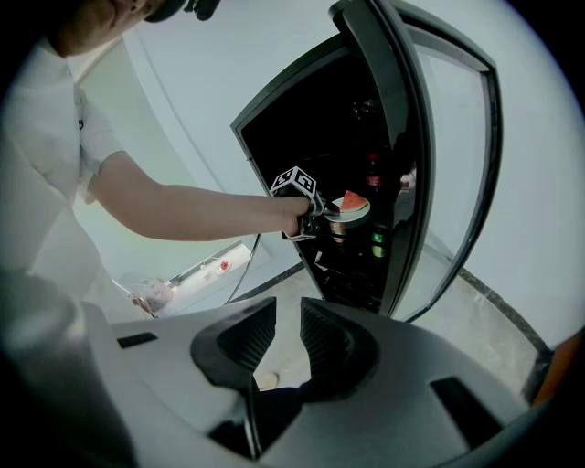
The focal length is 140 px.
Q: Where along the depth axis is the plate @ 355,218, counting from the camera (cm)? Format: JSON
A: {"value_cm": 39.5}
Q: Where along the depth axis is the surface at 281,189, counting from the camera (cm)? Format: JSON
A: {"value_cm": 29.9}
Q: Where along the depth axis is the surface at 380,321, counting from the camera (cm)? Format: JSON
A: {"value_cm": 6.1}
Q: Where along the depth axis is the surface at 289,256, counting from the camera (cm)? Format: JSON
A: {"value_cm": 105.8}
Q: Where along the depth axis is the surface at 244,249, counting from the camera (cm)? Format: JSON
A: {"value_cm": 107.0}
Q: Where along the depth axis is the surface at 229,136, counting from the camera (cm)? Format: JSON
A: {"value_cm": 58.1}
